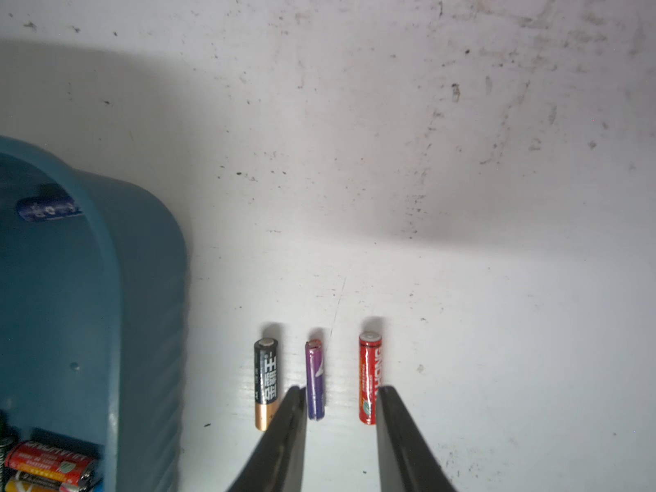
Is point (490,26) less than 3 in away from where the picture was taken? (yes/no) no
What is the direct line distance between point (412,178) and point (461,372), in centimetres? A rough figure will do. ~11 cm
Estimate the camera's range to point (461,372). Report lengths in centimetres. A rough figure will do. That's 17 cm.
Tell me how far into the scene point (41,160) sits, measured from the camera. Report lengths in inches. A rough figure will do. Roughly 4 in.
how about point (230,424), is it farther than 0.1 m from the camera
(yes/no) yes
